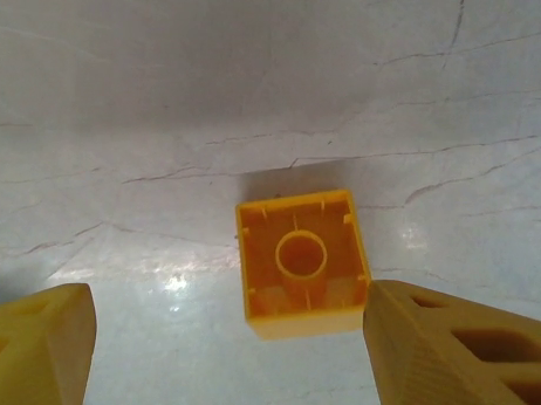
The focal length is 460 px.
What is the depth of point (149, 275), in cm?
14.5
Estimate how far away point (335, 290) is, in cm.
11.2
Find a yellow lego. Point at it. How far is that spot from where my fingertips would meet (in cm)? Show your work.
Where the fingertips would meet: pixel (227, 308), depth ≈ 9.3 cm
Yellow lego: pixel (305, 268), depth ≈ 12.4 cm
Forward = object depth - fingertip depth = 12.4 - 9.3 = 3.1 cm
Right of the fingertips ≈ 2.1 cm
Down from the fingertips ≈ 0.1 cm
Distance = √(forward² + right² + down²) = √(3.1² + 2.1² + 0.1²) = 3.7 cm
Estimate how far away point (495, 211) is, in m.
0.131
